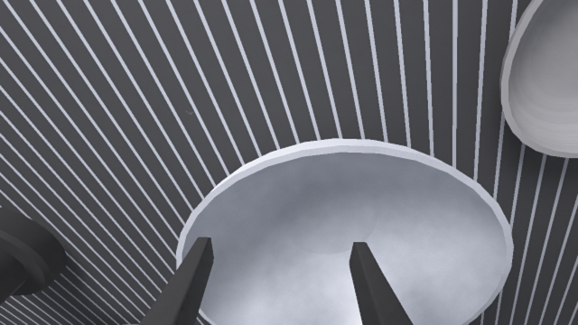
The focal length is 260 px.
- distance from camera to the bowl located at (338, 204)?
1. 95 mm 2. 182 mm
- 2
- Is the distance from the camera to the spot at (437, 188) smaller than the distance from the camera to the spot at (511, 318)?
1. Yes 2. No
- 1
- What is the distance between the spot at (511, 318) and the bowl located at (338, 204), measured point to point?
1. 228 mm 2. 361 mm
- 1
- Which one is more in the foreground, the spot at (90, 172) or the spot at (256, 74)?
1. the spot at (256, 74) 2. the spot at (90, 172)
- 1
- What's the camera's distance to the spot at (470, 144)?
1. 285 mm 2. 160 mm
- 2
